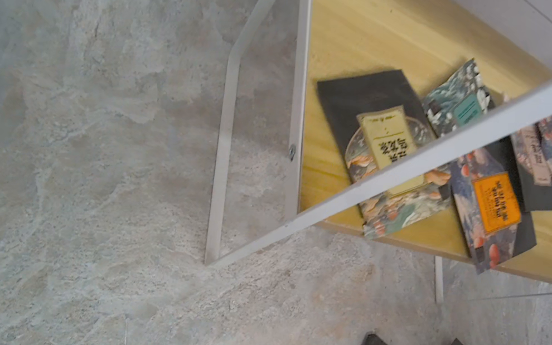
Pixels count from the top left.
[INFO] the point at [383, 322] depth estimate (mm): 371
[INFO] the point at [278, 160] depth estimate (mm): 380
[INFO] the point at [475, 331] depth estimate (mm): 421
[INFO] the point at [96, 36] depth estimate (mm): 346
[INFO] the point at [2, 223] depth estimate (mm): 273
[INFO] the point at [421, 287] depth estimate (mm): 407
